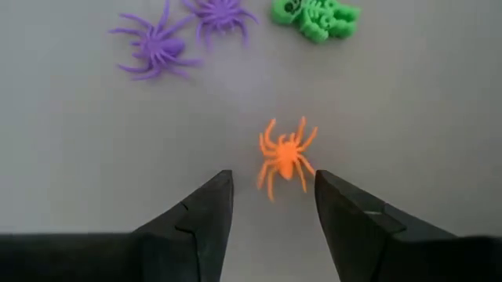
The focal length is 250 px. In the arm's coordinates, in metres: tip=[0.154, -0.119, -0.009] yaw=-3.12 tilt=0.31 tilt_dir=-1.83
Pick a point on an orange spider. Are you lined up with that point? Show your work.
Orange spider: pixel (284, 157)
Where the gripper would land: (271, 177)
Offset right in the image ≈ 0.005 m
Offset up in the image ≈ 0.010 m
Image right, in the arm's axes = (cos(yaw), sin(yaw)) = (cos(-3.12), sin(-3.12)) = (-1.000, -0.022)
Image up, in the arm's axes = (-sin(yaw), cos(yaw)) = (0.022, -1.000)
Move = offset right · image right + offset up · image up = 0.005 · (-1.000, -0.022) + 0.010 · (0.022, -1.000) = (-0.005, -0.010) m
Goal = tip + move = (0.154, -0.119) + (-0.005, -0.010) = (0.149, -0.129) m
Length of the move = √((-0.005)² + (-0.010)²) = 0.011 m
Lined up (within 0.02 m)? 0.011 < 0.02, so yes
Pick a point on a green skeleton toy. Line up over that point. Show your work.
Green skeleton toy: pixel (318, 18)
Where the gripper would land: (271, 177)
Offset right in the image ≈ 0.020 m
Offset up in the image ≈ 0.072 m
Image right, in the arm's axes = (cos(yaw), sin(yaw)) = (cos(-3.12), sin(-3.12)) = (-1.000, -0.022)
Image up, in the arm's axes = (-sin(yaw), cos(yaw)) = (0.022, -1.000)
Move = offset right · image right + offset up · image up = 0.020 · (-1.000, -0.022) + 0.072 · (0.022, -1.000) = (-0.018, -0.072) m
Goal = tip + move = (0.154, -0.119) + (-0.018, -0.072) = (0.136, -0.191) m
Length of the move = √((-0.018)² + (-0.072)²) = 0.074 m
Already lined up (within 0.02 m)? 0.074 ≥ 0.02, so no
